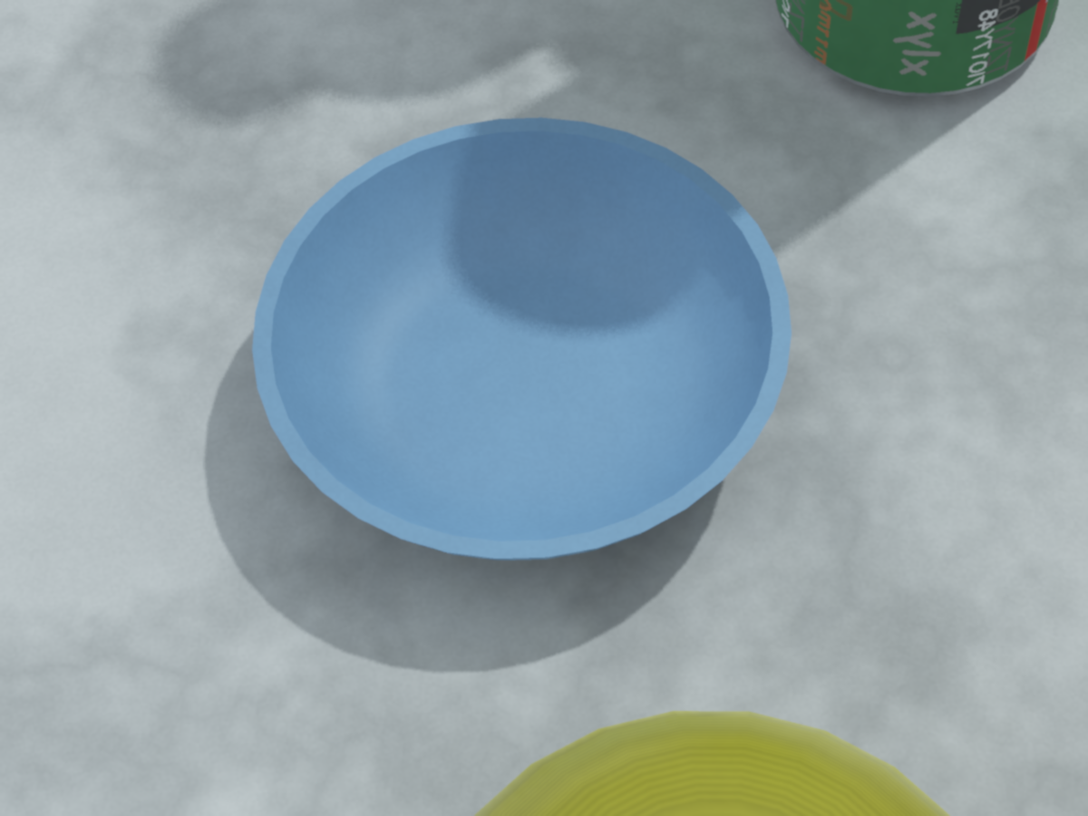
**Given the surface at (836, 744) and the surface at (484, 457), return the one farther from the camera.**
the surface at (484, 457)

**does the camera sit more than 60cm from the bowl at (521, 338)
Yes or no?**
no

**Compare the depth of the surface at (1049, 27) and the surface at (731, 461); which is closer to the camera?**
the surface at (731, 461)

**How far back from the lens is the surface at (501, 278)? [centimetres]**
35.7cm

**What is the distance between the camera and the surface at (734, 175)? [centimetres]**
37.3cm

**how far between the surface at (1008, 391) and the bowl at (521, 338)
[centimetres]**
8.2cm

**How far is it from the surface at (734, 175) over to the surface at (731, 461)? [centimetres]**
7.6cm

